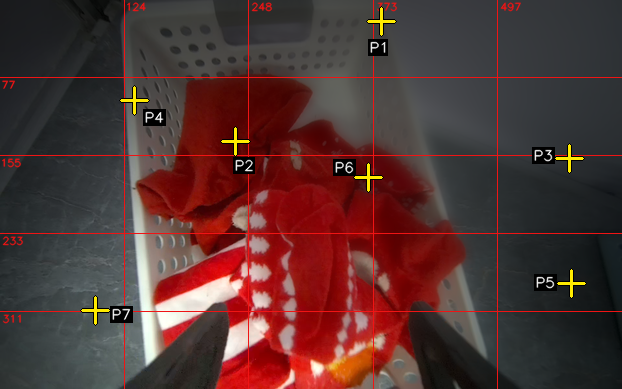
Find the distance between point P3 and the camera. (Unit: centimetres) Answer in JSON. {"estimate_cm": 29.1}
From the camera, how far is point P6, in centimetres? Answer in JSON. {"estimate_cm": 17.7}
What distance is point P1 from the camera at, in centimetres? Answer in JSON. {"estimate_cm": 19.4}
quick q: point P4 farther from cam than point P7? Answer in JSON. {"estimate": false}
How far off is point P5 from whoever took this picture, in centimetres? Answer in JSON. {"estimate_cm": 27.0}
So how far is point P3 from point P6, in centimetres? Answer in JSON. {"estimate_cm": 32.1}
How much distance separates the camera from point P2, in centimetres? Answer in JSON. {"estimate_cm": 17.5}
